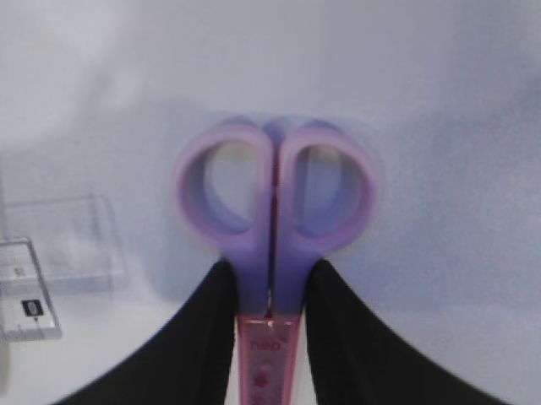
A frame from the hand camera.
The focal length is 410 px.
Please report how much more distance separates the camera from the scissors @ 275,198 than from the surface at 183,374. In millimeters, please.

41

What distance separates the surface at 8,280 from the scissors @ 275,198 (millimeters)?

71

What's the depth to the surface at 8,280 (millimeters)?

106

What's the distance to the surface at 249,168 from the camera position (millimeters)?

108

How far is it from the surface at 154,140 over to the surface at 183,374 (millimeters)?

60

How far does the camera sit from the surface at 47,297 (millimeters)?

108

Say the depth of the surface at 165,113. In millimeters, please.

104

